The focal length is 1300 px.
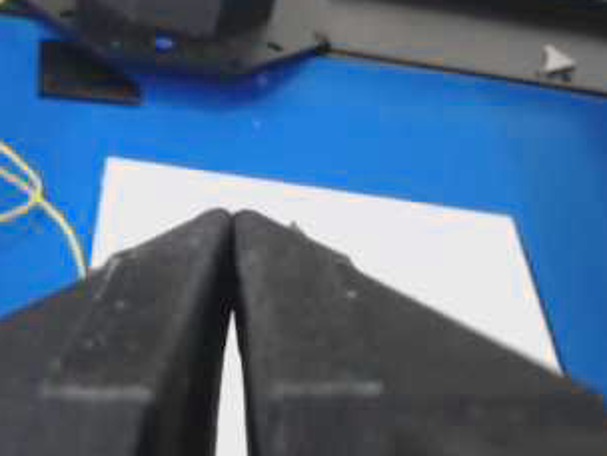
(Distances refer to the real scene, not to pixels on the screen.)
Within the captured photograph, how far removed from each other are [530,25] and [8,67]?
1.316 feet

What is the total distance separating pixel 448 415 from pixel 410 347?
1.4 centimetres

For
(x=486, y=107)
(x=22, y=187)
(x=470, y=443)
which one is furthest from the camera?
(x=486, y=107)

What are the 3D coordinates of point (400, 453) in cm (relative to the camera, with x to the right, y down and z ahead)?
(0.6, 1.3, 7.6)

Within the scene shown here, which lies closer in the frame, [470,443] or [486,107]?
[470,443]

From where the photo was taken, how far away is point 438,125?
2.590ft

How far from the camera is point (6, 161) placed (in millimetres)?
658

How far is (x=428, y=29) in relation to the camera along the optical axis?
91.1cm

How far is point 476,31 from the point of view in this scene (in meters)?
0.925

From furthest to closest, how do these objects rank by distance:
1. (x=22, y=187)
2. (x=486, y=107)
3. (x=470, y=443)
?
(x=486, y=107), (x=22, y=187), (x=470, y=443)

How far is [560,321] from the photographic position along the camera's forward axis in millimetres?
643

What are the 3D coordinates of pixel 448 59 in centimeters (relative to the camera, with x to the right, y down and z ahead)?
(9.7, -11.4, 87.5)

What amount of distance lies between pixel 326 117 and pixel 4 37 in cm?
19.8

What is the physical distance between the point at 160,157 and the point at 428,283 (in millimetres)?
160

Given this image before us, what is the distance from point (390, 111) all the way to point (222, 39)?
0.111 m

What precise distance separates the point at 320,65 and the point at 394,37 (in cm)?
8.4

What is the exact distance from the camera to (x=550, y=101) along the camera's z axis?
84.8 cm

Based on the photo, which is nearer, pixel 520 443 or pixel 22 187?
pixel 520 443

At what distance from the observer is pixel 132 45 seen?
2.430ft

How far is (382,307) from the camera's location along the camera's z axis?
102 mm

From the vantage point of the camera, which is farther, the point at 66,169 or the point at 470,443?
the point at 66,169

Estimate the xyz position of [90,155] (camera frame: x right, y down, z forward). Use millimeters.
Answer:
(-112, -38, 679)

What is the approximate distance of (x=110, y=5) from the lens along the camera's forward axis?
75.3 cm
